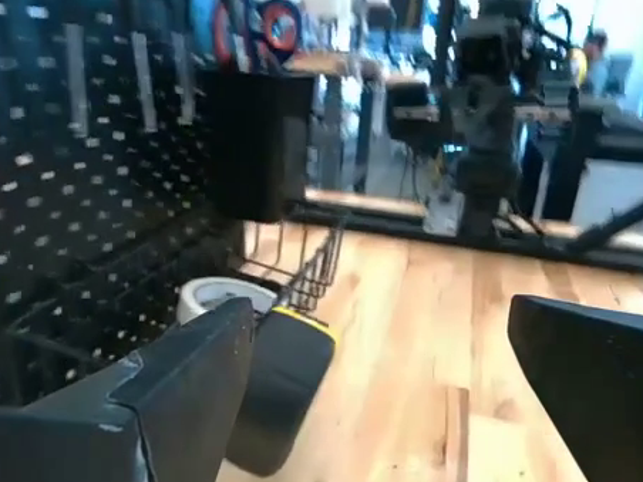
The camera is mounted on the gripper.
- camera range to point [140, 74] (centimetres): 35
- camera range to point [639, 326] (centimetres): 7
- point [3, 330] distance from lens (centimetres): 29
